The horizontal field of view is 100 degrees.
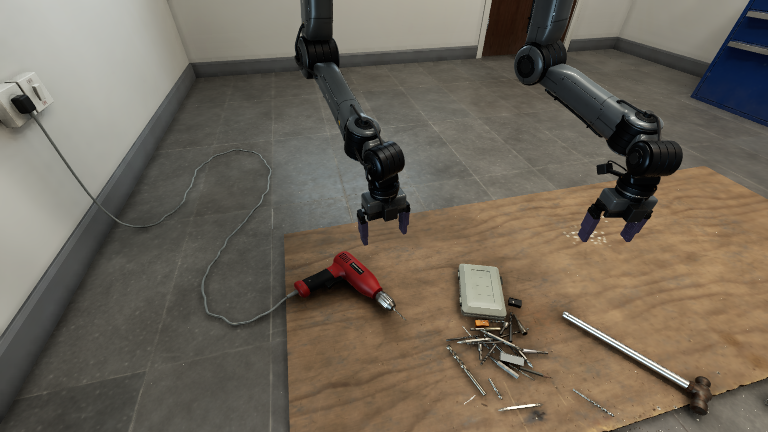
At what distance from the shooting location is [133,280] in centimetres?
96.5

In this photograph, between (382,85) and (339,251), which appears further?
(382,85)

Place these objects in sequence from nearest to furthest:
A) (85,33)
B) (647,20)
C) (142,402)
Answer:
(142,402), (85,33), (647,20)

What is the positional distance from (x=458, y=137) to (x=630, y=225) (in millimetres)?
1021

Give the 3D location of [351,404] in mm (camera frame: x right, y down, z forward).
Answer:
(-70, 407, 702)

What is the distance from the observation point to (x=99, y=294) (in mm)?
926

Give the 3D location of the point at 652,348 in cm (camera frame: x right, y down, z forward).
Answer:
(66.2, 32.7, 80.2)

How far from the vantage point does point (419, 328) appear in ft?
2.757

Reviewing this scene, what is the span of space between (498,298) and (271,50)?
236.3 centimetres

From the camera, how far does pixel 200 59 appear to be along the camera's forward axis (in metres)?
2.303

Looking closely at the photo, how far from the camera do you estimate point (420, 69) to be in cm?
253.6

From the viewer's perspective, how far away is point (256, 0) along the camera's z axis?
2.171 metres

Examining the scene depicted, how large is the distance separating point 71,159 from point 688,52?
12.333ft

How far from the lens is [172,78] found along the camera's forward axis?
1949mm

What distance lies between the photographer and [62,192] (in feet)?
3.160

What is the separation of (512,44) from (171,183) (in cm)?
279.9

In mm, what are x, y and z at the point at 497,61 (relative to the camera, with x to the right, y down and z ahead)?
(946, -1288, 2712)

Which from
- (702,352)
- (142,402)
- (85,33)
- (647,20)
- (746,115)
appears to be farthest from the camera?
(647,20)

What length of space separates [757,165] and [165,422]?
7.835 feet

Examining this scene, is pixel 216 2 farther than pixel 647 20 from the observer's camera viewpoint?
No

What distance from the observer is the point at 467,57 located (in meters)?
2.755

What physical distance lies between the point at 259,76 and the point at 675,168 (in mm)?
2484

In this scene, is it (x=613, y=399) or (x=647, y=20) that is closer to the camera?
(x=613, y=399)
